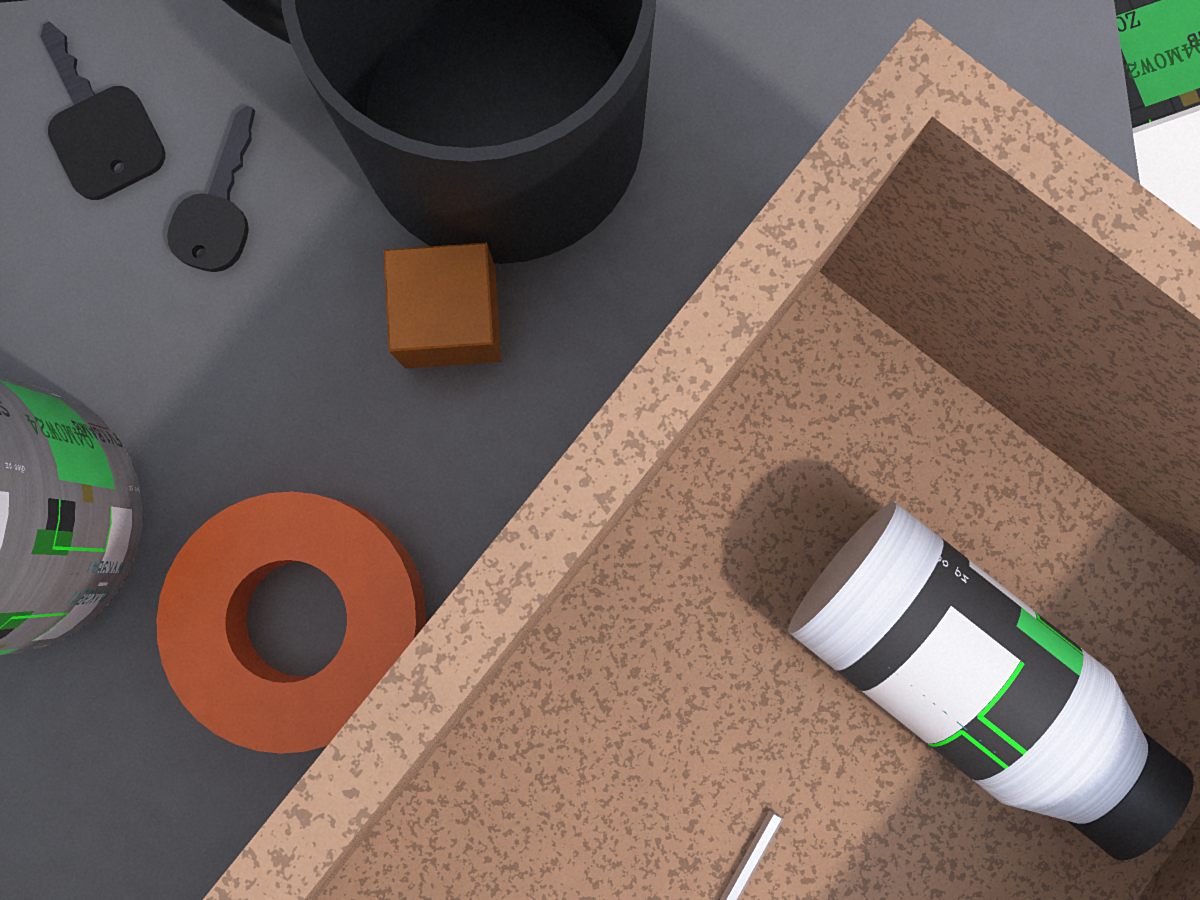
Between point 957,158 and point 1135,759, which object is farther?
point 1135,759

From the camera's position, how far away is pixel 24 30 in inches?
13.90

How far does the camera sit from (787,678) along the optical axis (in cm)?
33.1

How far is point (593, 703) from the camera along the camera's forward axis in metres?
0.330

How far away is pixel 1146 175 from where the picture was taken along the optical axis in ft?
1.150

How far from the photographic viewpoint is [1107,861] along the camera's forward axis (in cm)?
32.6

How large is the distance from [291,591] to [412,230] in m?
0.107

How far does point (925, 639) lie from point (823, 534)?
0.175 feet

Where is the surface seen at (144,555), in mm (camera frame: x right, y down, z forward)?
(-127, 30, 337)

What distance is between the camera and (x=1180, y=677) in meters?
0.331

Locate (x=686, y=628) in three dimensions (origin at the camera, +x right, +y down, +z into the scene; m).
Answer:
(0.024, 0.049, 0.332)

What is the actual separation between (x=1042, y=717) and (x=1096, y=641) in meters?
0.056

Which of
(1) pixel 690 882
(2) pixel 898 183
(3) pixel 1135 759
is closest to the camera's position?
(2) pixel 898 183

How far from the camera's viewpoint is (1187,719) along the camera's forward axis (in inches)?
12.99

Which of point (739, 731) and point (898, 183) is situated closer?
point (898, 183)

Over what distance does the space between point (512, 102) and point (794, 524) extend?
14.5 centimetres

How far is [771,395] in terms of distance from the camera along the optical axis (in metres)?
0.339
